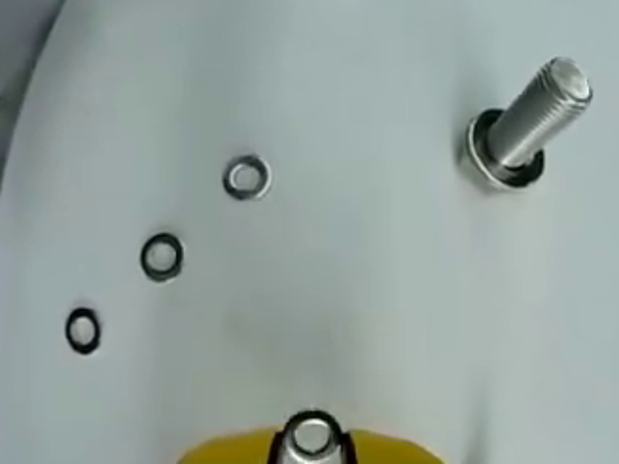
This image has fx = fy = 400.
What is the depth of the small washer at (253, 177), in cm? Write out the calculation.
Actual size: about 1.9 cm
Opposite edges: (224, 177), (271, 177)
Apparent size = 271 - 224 = 47 px
Depth = focal length * actual size / apparent size = 400 * 1.9 / 47 = 16.2 cm
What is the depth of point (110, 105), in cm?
16.3
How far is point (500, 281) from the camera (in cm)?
14.6
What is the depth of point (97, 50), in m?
0.171
